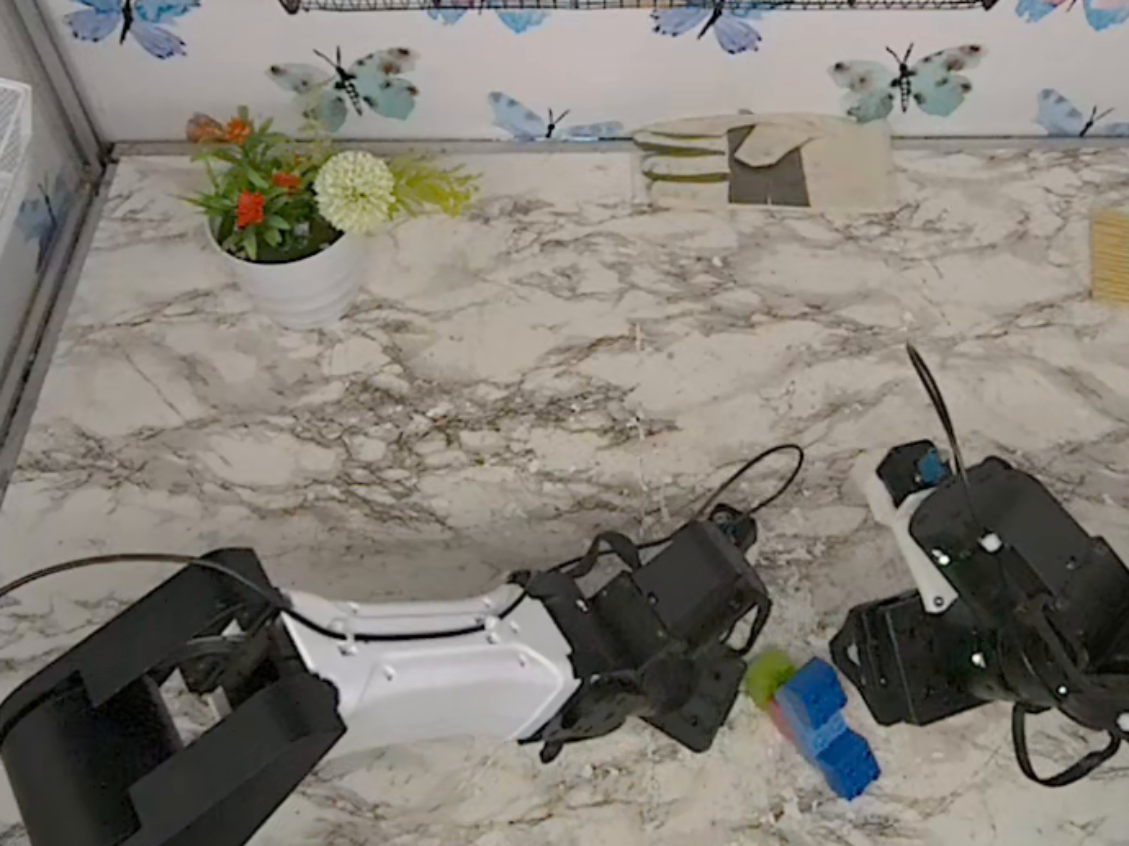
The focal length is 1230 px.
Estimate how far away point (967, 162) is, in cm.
123.4
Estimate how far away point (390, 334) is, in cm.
109.1
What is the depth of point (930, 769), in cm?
85.7
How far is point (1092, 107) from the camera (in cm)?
124.4
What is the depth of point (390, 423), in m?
1.030
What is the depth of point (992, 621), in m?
0.601
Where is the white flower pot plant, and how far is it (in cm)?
(287, 215), 98.7 cm
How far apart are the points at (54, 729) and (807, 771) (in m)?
0.539
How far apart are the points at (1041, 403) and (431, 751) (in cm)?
57.2
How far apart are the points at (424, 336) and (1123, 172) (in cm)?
70.0
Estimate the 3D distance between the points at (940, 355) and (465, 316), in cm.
42.0
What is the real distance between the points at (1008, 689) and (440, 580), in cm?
46.0
